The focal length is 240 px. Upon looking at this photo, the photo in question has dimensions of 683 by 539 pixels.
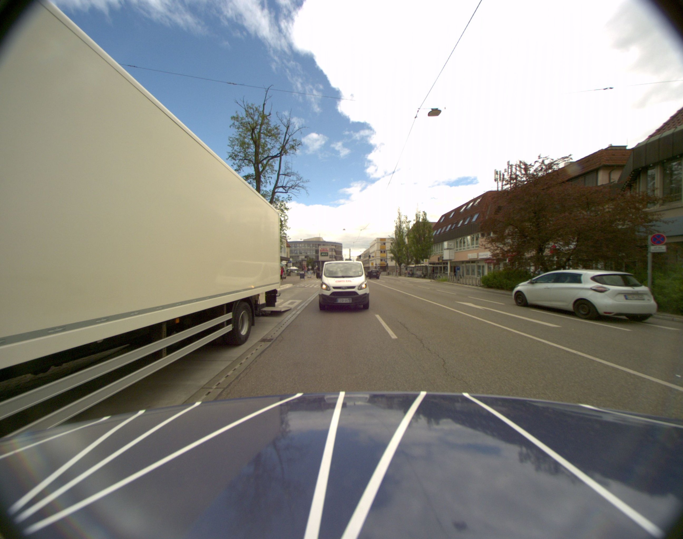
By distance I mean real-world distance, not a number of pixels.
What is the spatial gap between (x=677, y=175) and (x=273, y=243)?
22585mm

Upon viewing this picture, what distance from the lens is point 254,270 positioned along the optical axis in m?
5.67

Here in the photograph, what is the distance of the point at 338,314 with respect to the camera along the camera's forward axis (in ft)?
29.5

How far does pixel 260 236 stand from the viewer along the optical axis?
6.09 meters

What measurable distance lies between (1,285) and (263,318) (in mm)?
6596

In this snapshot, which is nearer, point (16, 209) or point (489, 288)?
point (16, 209)

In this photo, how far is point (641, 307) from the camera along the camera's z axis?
592 centimetres

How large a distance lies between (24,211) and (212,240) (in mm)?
2245

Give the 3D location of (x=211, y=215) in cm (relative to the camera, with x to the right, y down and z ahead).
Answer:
(-209, -91, 384)

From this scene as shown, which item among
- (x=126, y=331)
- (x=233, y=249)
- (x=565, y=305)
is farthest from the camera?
(x=565, y=305)

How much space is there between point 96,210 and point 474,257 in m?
40.7

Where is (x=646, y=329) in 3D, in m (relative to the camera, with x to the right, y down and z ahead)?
(7.40, 1.39, 5.84)

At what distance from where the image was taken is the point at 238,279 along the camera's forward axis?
189 inches

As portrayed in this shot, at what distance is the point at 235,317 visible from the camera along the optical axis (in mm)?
4833

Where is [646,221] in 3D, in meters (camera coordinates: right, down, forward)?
(13.40, -2.22, 10.57)

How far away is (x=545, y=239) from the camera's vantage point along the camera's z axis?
13979 millimetres

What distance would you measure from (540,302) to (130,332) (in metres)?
11.5

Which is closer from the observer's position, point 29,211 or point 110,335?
point 29,211

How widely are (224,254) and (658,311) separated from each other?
9814 mm

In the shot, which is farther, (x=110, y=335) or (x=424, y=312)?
(x=424, y=312)

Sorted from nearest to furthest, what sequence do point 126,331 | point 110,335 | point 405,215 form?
point 110,335 < point 126,331 < point 405,215

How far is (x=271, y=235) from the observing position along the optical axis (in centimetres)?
699

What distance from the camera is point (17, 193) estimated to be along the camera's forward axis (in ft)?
5.09
